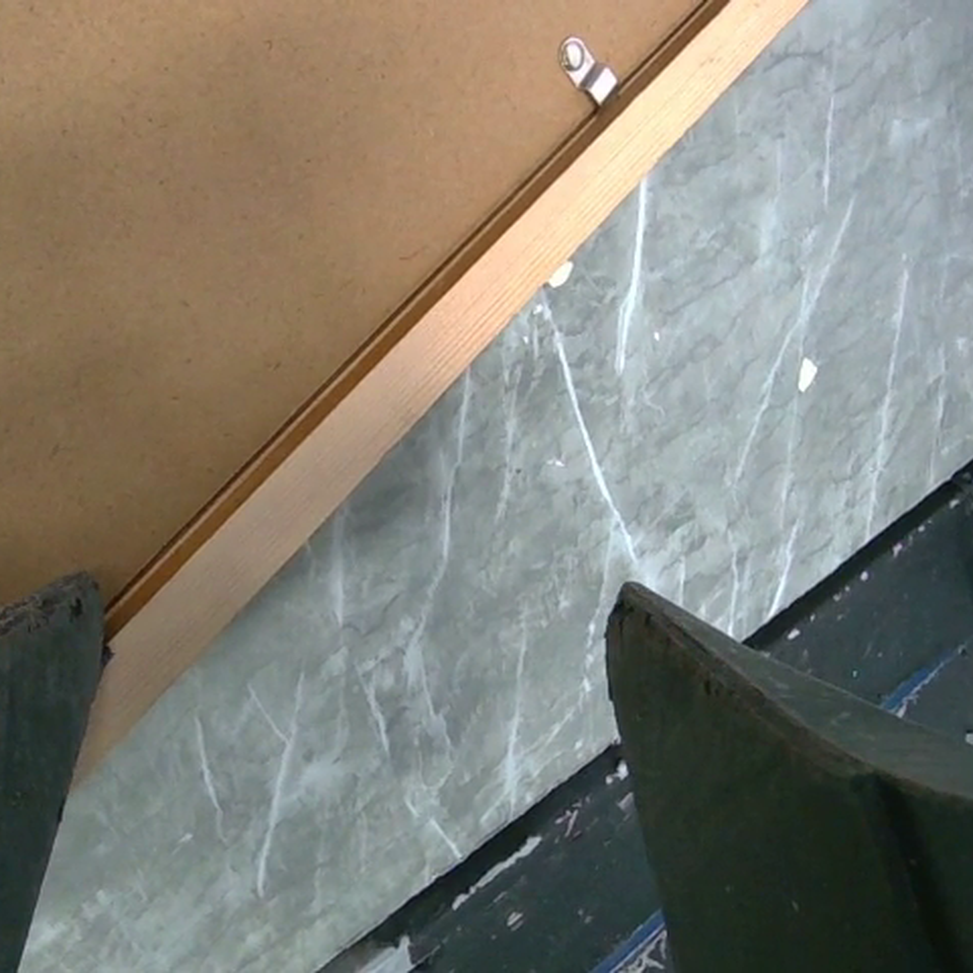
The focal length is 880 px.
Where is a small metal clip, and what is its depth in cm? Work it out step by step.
Location: (590, 76)
Edge pixels: (562, 46), (611, 95)
Size in pixels = √((611 - 562)² + (95 - 46)²) = 69 px
True size ≈ 1.5 cm
Depth = focal length × true size / size in pixels = 880 × 1.5 / 69 = 19.1 cm
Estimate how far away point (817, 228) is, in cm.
25.9
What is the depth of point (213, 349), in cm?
16.0
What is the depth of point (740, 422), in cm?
25.6
